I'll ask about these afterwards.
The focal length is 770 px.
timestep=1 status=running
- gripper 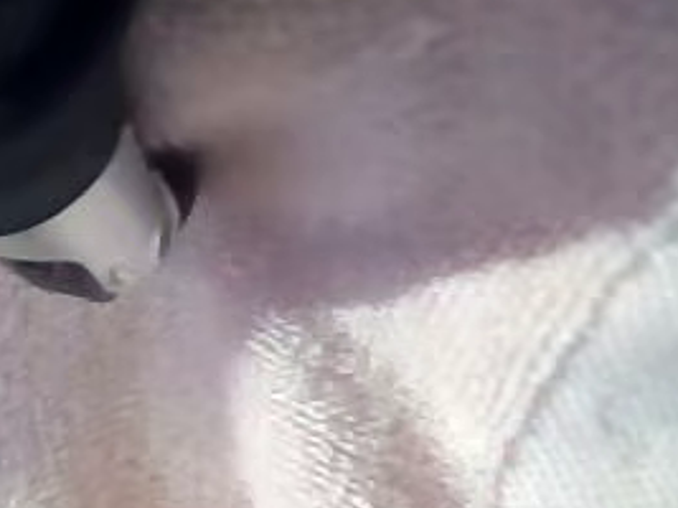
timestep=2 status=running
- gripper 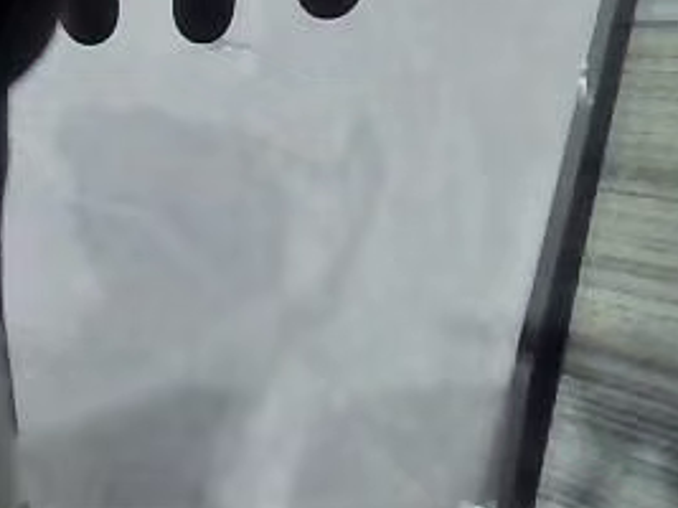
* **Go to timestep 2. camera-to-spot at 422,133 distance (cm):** 47.2
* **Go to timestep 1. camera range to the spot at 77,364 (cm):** 10.1
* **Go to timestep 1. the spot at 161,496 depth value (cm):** 10.6
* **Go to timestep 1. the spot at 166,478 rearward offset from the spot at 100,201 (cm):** 2.4
